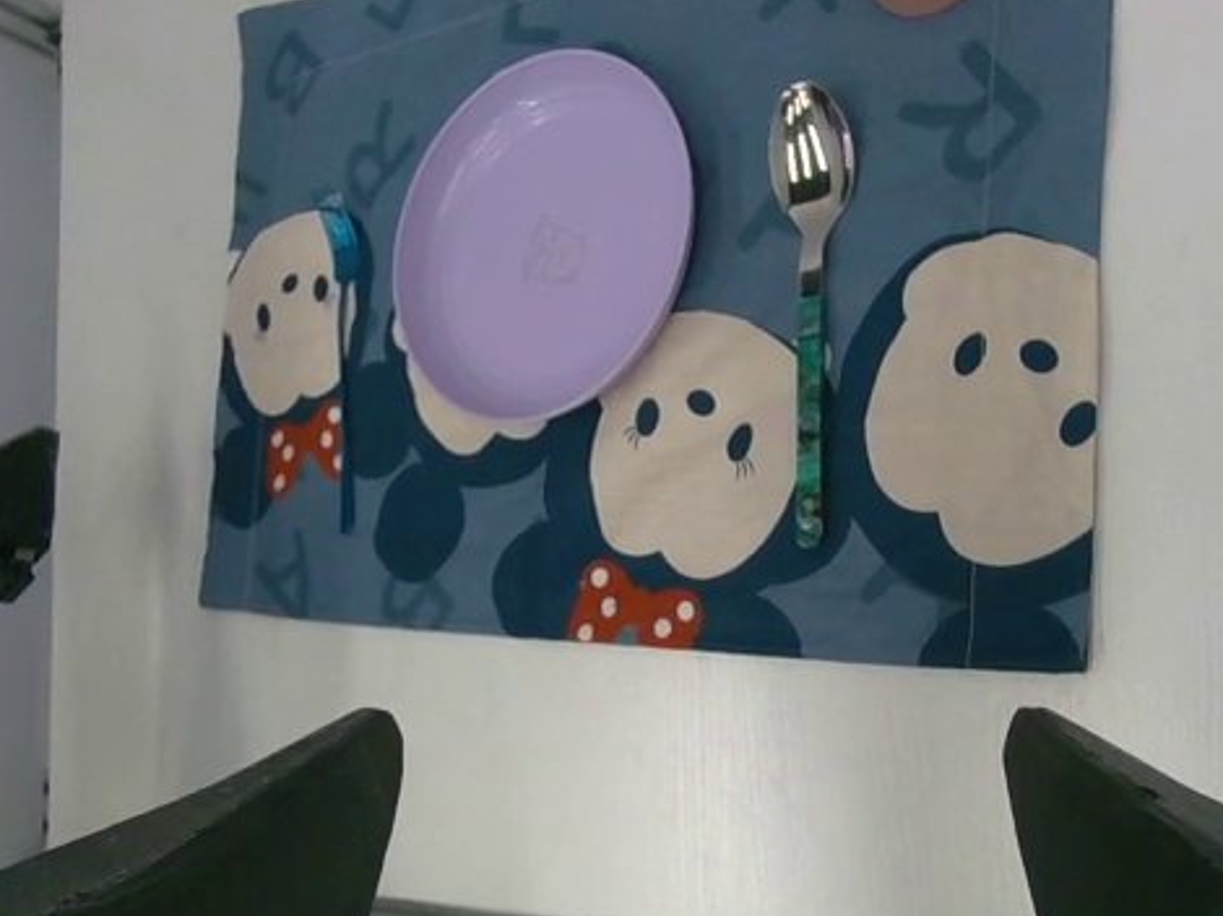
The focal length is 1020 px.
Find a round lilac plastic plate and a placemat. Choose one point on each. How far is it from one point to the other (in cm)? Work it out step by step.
Round lilac plastic plate: pixel (545, 235), depth ≈ 55.9 cm
Placemat: pixel (631, 521), depth ≈ 52.4 cm
Gap in the image plane ≈ 16.8 cm
Depth gap = 55.9 - 52.4 = 3.5 cm
Straight-line distance = sqrt(gap in the image plane^2 + depth gap^2) = sqrt(16.8^2 + 3.5^2) = 17.2 cm
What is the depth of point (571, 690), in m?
0.541
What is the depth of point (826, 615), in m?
0.468
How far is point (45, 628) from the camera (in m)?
0.853
